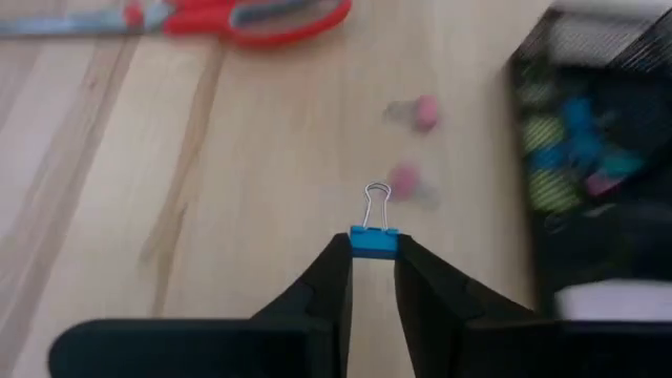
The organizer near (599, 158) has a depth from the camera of 15.8 centimeters.
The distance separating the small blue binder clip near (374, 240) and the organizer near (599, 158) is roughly 12.9 centimeters.
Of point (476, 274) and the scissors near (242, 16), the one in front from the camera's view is point (476, 274).
